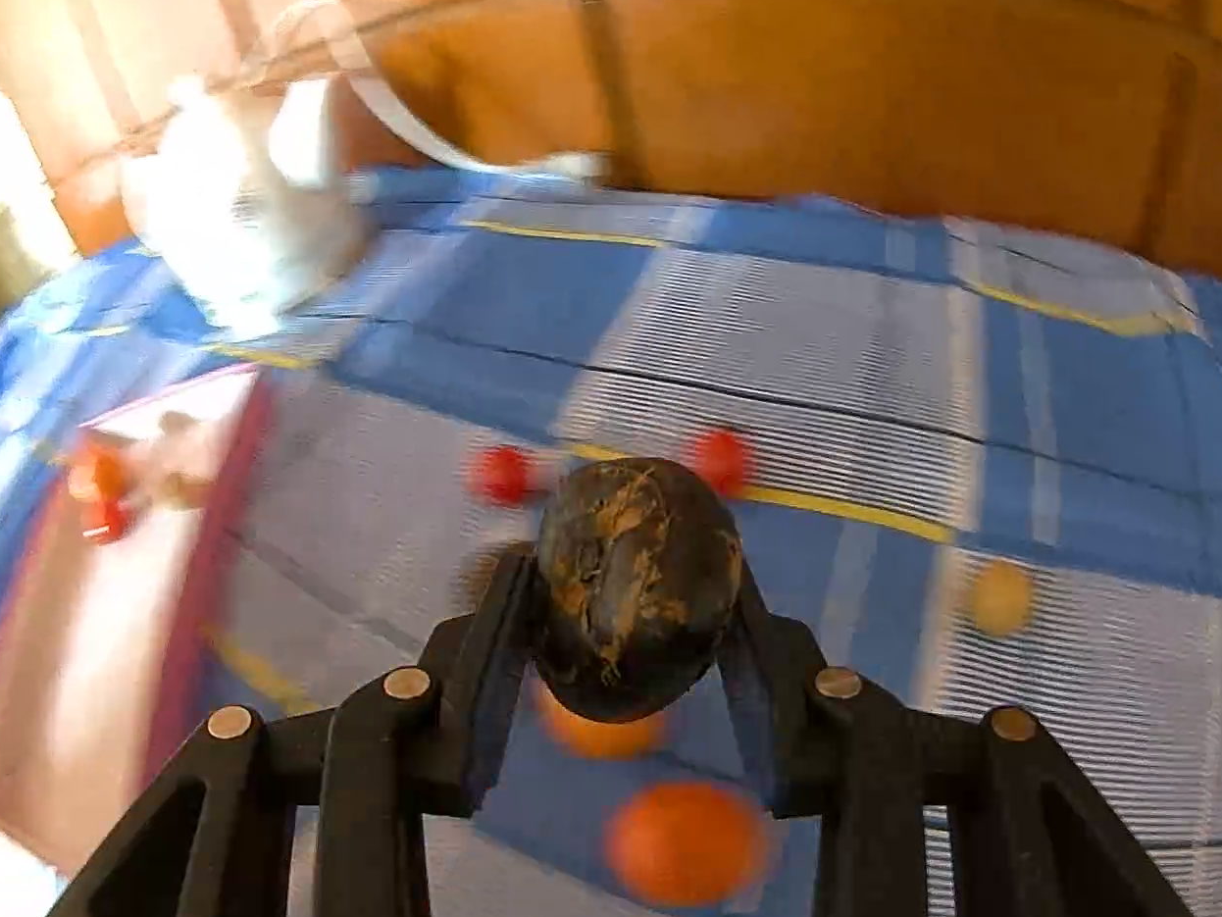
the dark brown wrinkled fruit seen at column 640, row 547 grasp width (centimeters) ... 3.2
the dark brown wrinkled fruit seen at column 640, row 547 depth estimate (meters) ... 0.092
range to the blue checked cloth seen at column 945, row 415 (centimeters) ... 24.0
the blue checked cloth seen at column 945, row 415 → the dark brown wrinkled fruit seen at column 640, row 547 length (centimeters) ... 20.6
